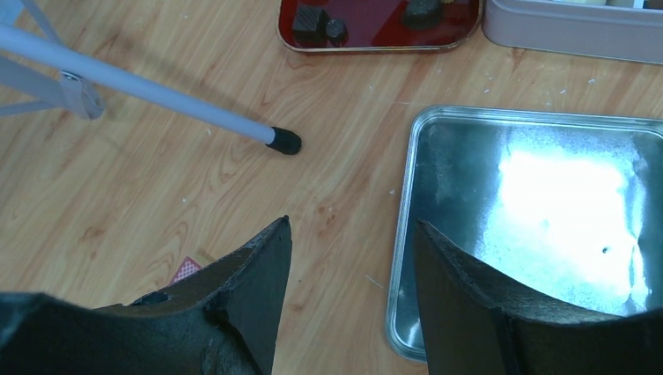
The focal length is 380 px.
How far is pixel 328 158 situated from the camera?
12.33 inches

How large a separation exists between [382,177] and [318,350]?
0.141 metres

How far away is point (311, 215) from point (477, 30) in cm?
20.0

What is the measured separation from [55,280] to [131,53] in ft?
0.751

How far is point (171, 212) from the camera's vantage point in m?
0.346

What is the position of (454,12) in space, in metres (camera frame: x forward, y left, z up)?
(0.300, -0.100, 0.142)

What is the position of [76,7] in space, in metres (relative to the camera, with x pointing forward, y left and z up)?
(0.420, 0.274, 0.194)

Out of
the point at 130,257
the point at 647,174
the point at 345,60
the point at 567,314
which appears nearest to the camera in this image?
the point at 567,314

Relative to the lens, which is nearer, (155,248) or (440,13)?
(440,13)

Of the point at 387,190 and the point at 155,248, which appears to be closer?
the point at 387,190

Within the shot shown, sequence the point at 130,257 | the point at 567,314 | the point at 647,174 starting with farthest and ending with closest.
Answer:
the point at 130,257 > the point at 647,174 > the point at 567,314

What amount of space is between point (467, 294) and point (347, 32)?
0.289m

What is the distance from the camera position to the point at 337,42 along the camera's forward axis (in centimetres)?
32.3

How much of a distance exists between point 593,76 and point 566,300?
6.45 inches

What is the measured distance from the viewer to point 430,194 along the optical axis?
0.284 m

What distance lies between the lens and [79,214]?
37.2 cm

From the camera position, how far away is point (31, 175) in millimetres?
396

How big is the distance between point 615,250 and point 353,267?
183 millimetres

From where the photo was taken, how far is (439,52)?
300mm

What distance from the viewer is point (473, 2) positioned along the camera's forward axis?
294mm

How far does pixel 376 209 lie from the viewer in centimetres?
29.5

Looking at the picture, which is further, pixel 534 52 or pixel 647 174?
pixel 534 52

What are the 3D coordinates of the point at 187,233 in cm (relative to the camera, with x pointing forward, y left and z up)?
(33.8, 12.3, -4.0)
